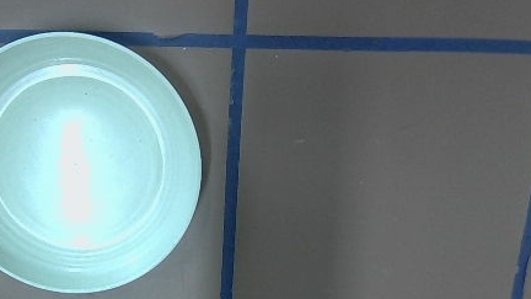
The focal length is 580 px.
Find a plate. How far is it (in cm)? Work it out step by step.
Pixel: (70, 153)
Endpoints: (70, 32), (70, 292)
Size in the image = 292 - 32 = 260 px
Physical size ≈ 19.9 cm
Distance = focal length * physical size / size in the image = 580 * 19.9 / 260 = 44.4 cm
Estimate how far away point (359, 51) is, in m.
0.426
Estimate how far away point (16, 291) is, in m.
0.485
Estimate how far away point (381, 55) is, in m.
0.426
